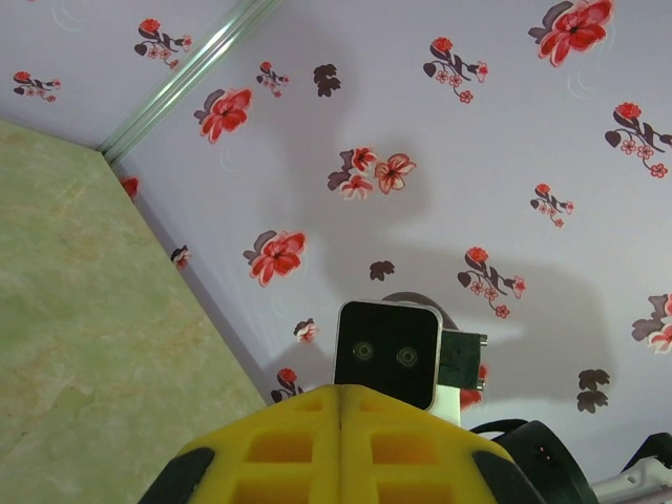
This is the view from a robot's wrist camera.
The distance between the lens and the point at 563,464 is 20.1 cm.
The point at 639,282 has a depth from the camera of 59.3 cm.
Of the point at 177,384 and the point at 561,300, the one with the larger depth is the point at 561,300.
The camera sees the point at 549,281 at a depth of 62.1 cm.
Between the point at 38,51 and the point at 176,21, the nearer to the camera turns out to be the point at 38,51.
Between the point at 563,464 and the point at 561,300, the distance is 47.4 cm.
